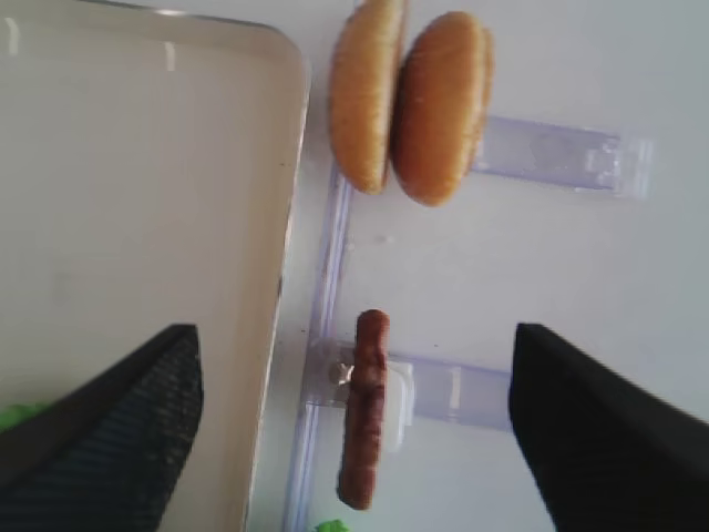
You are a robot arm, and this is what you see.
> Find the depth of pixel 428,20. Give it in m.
0.317m
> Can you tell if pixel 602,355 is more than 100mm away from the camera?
Yes
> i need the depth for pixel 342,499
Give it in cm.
24.4cm
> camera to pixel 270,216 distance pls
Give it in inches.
12.6in
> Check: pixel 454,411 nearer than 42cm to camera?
Yes
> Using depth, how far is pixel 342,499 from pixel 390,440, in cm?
7.7cm
